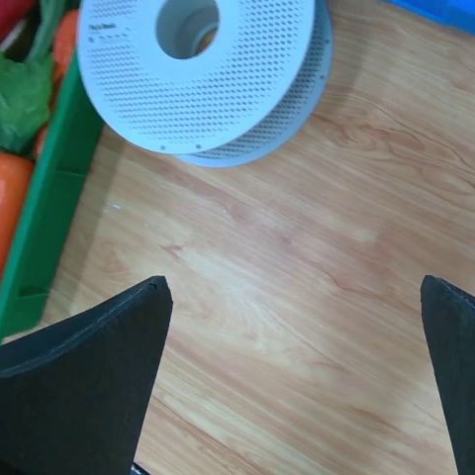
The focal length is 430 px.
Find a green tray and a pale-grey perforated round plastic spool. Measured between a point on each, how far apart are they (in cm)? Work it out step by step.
Green tray: at (76, 123), depth ≈ 38.1 cm
Pale-grey perforated round plastic spool: at (214, 106), depth ≈ 31.1 cm
Difference across the image ≈ 13.8 cm
Depth difference = 38.1 − 31.1 = 7.0 cm
Distance = √(difference across the image² + depth difference²) = √(13.8² + 7.0²) = 15.5 cm
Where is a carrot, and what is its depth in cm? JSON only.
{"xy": [4, 175], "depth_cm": 35.5}
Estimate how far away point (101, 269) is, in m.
0.419
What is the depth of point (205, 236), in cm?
38.7
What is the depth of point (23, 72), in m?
0.369
